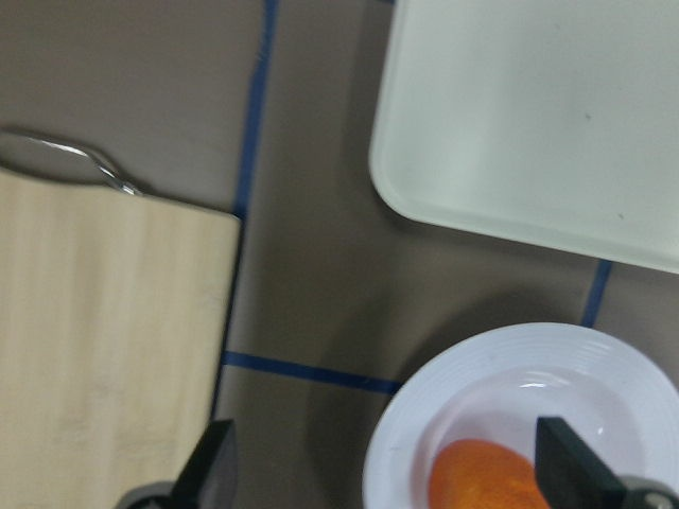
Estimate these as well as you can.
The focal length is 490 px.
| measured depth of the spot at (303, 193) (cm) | 31.0 |
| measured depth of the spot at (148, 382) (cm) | 31.8 |
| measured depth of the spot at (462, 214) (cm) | 31.5 |
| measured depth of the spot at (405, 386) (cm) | 30.1 |
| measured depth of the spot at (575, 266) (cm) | 33.0 |
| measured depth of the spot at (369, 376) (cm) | 33.5 |
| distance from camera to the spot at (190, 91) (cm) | 29.5 |
